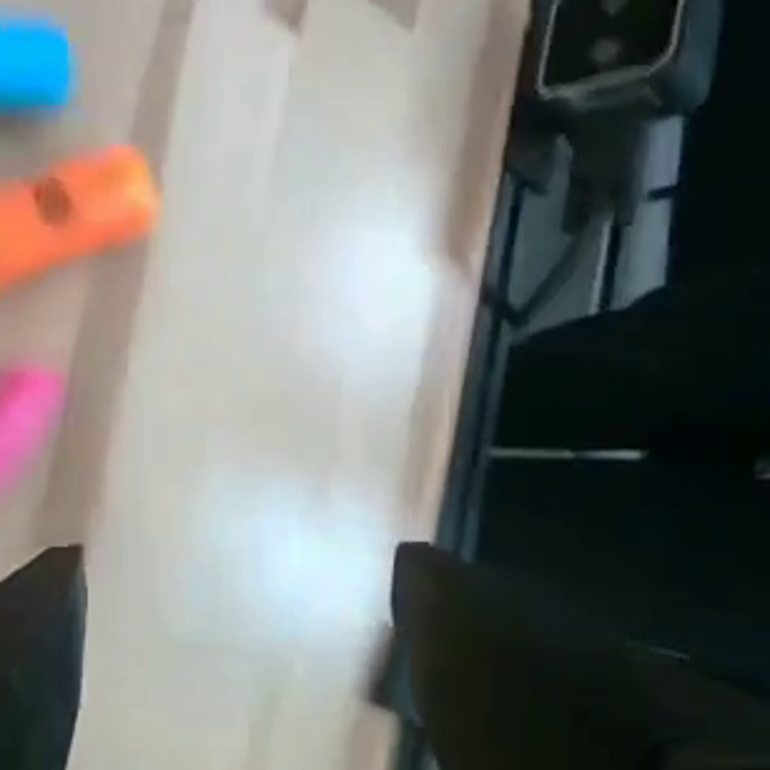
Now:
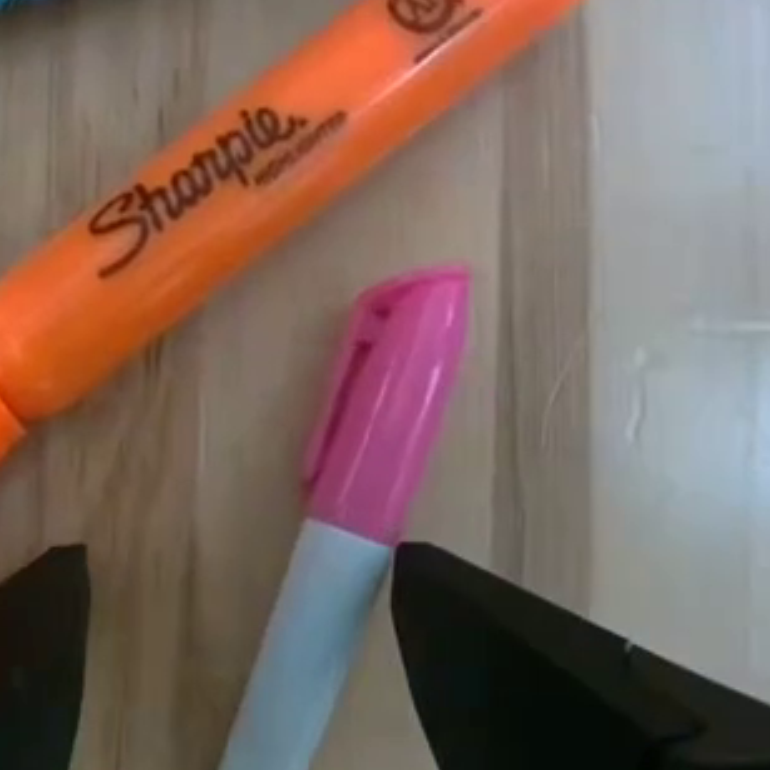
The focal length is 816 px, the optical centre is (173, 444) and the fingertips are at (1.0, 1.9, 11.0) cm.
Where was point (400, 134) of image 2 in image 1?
[26, 273]
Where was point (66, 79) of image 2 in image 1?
out of view
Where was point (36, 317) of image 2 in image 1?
out of view
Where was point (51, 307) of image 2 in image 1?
out of view
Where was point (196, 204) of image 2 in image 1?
out of view
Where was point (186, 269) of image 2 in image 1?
out of view
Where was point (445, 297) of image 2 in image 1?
[39, 386]
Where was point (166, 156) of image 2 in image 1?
out of view
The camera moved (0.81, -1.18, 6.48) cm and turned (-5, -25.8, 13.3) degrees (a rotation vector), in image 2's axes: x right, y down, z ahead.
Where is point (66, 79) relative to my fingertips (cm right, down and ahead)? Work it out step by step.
Match in image 1: out of view, so can't triangulate
Estimated depth ≈ 11.2 cm
Right of the camera = (x − centre x) × depth / focal length = (66 − 173) × 11.2 / 816 = -1.5 cm
Down from the camera = (y − centre y) × depth / focal length = (79 − 444) × 11.2 / 816 = -5.0 cm
Offset = (right, down, depth) − fingertips = (-1.5, -5.0, 11.2) − (1.0, 1.9, 11.0) = (-2.5, -6.9, 0.2) cm
Would the fingertips close on that exact spot? no
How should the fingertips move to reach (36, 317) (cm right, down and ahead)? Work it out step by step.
Match in image 1: out of view, so can't triangulate
Estimated depth ≈ 9.8 cm
Right of the camera = (x − centre x) × depth / focal length = (36 − 173) × 9.8 / 816 = -1.6 cm
Down from the camera = (y − centre y) × depth / focal length = (317 − 444) × 9.8 / 816 = -1.5 cm
Offset = (right, down, depth) − fingertips = (-1.6, -1.5, 9.8) − (1.0, 1.9, 11.0) = (-2.6, -3.4, -1.2) cm
Would the fingertips close on that exact spot? no
